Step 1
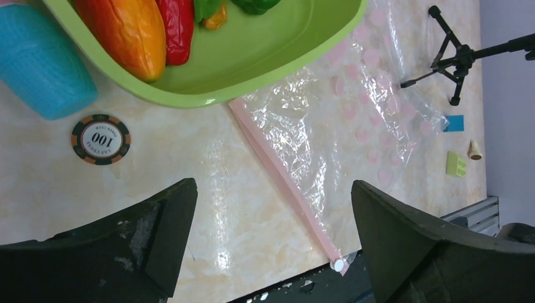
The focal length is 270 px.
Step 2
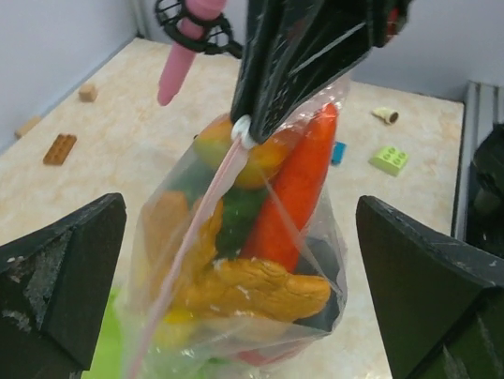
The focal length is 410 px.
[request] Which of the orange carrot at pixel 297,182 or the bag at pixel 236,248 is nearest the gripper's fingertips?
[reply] the orange carrot
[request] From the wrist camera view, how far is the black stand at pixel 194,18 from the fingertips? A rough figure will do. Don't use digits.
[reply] thirty-six centimetres
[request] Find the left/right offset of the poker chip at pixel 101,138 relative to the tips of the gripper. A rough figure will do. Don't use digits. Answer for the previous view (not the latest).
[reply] thirteen centimetres left
